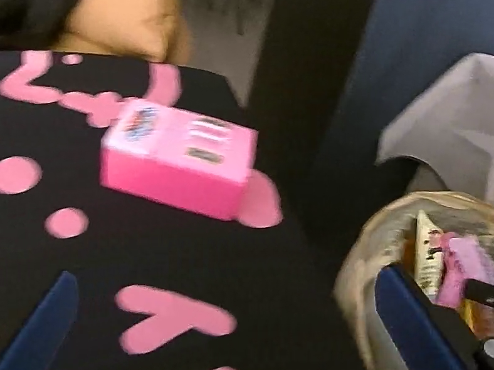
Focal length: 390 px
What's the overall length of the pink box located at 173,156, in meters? ~0.11 m
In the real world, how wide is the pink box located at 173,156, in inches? ~3 in
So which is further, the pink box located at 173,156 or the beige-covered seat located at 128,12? the beige-covered seat
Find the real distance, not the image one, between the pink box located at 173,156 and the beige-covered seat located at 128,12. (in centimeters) ~30 cm
